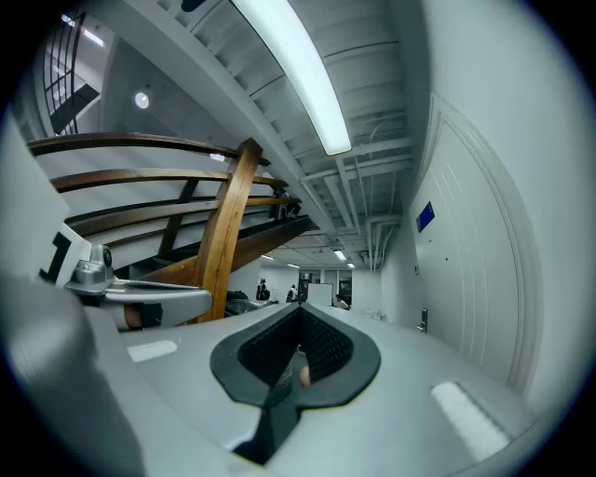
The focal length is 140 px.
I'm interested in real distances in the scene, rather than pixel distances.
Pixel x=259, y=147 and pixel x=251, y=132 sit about 129 millimeters from each other.
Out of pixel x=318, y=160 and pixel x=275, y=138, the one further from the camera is pixel x=318, y=160.
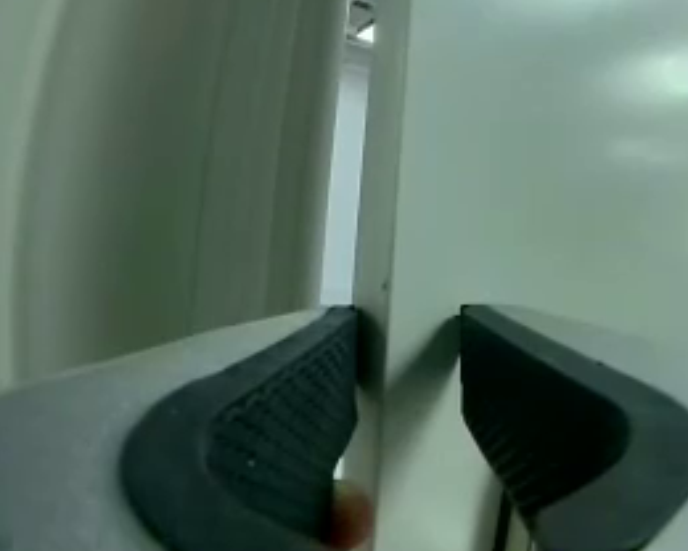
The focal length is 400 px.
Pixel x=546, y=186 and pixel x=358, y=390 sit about 90 millimeters from each other.
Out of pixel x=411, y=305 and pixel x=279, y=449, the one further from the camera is pixel x=411, y=305.
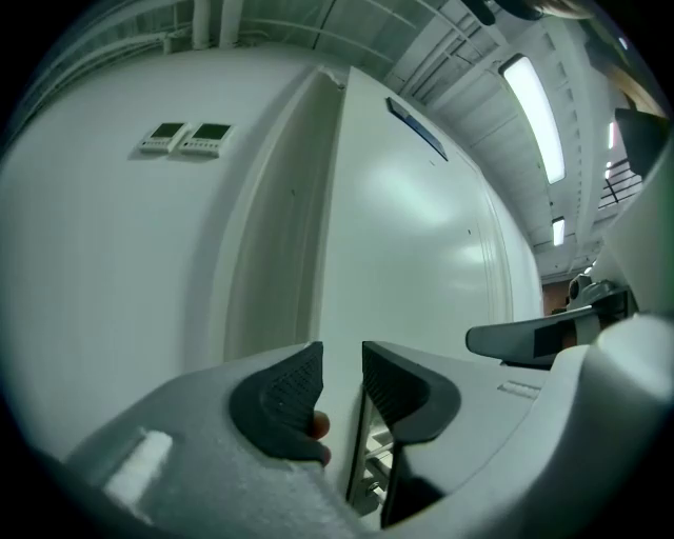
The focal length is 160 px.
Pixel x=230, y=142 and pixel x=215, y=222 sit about 158 millimeters from each other.
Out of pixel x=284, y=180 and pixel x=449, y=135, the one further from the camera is pixel x=449, y=135.
